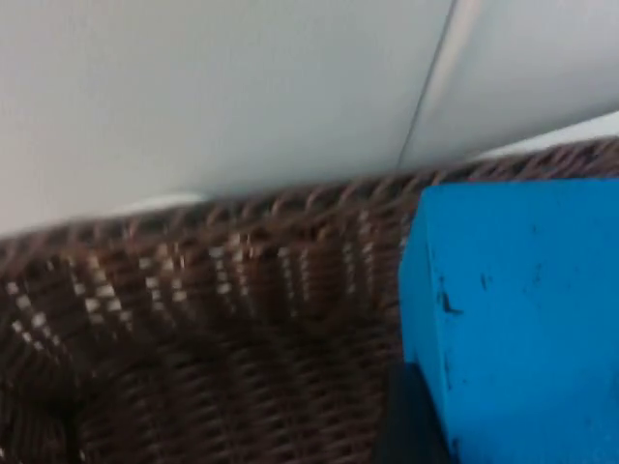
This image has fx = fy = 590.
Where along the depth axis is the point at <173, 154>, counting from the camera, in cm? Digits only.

26.1

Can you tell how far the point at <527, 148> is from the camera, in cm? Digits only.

31.7

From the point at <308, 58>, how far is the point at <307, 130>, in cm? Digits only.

4.7

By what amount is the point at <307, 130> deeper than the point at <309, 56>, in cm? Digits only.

4.3

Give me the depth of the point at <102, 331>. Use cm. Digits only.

21.1

